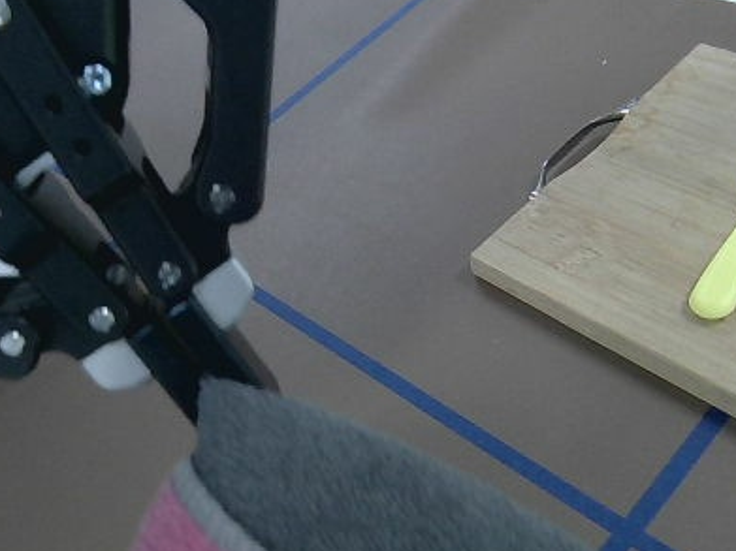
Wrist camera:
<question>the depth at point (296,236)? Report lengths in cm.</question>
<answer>Roughly 59.5 cm from the viewpoint.</answer>
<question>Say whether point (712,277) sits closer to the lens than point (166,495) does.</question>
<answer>No.</answer>
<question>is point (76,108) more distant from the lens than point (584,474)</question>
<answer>No.</answer>
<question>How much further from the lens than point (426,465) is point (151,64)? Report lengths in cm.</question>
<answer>My estimate is 60.3 cm.</answer>
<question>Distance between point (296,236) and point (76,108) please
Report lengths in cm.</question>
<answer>Approximately 40.6 cm.</answer>
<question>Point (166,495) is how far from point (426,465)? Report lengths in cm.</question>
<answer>It's about 5.5 cm.</answer>
